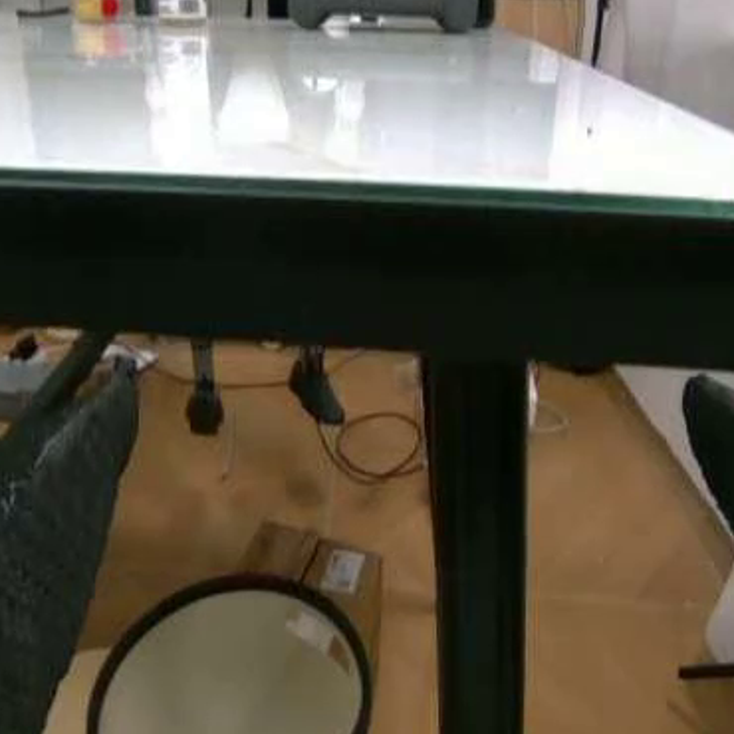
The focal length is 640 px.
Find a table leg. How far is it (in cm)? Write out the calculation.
Pixel: (479, 576)
Edges: (437, 585), (524, 585)
Apparent size = 524 − 437 = 87 px
True size ≈ 4.3 cm
Distance from the camera = focal length × true size / apparent size = 640 × 4.3 / 87 = 31.6 cm
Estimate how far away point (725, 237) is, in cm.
19.5
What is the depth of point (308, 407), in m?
1.373
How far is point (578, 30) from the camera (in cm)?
206.3
